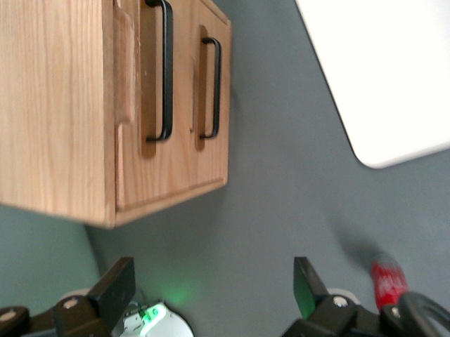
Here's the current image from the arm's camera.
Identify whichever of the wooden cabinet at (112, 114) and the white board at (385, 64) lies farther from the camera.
the white board
